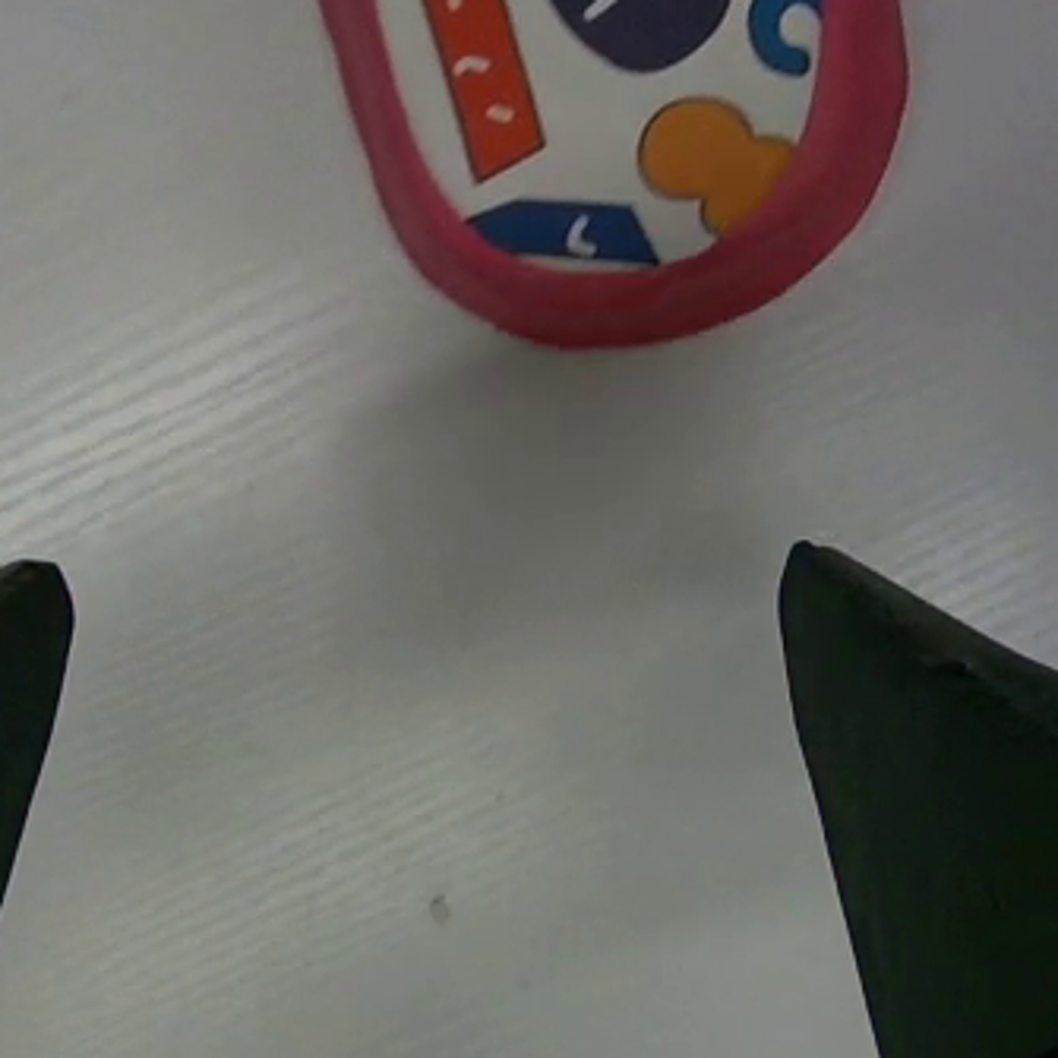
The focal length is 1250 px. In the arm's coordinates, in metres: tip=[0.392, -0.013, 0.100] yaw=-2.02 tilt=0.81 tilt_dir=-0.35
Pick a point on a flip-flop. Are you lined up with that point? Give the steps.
Flip-flop: pixel (607, 1)
Spot straight below the gripper: (479, 499)
Error right in the picture ≈ 0.023 m
Error up in the picture ≈ 0.074 m
Picture right, in the arm's axes = (cos(yaw), sin(yaw)) = (cos(-2.02), sin(-2.02)) = (-0.434, -0.901)
Picture up, in the arm's axes = (-sin(yaw), cos(yaw)) = (0.901, -0.434)
Move = error right * picture right + error up * picture up = 0.023 * (-0.434, -0.901) + 0.074 * (0.901, -0.434) = (0.057, -0.053) m
New position = tip + move = (0.392, -0.013) + (0.057, -0.053) = (0.449, -0.066) m
Distance to move = sqrt(0.057^2 + (-0.053)^2) = 0.078 m
Lined up (within 0.02 m)? 0.078 >= 0.02, so no
